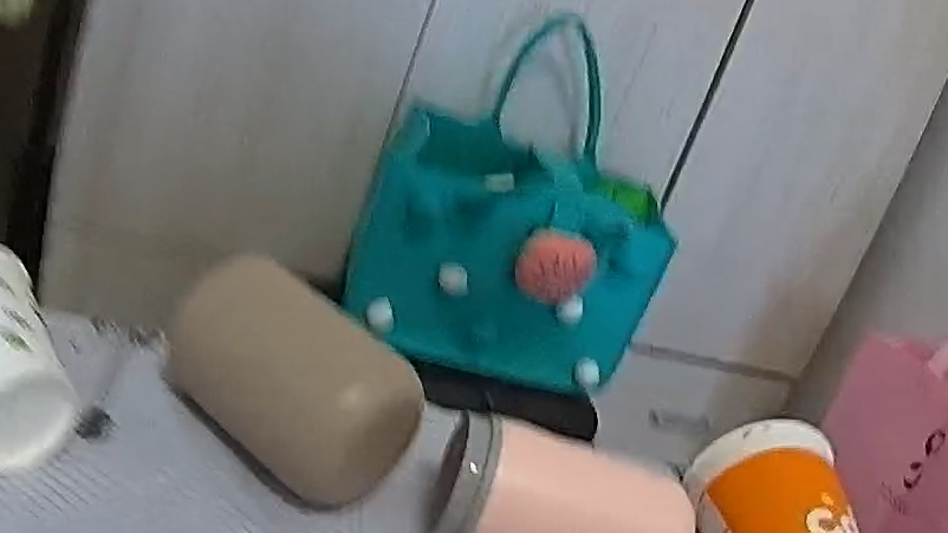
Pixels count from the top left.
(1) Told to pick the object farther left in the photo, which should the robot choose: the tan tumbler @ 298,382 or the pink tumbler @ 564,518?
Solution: the tan tumbler
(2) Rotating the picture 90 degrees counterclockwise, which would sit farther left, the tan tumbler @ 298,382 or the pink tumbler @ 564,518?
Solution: the tan tumbler
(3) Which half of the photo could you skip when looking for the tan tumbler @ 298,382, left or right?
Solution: right
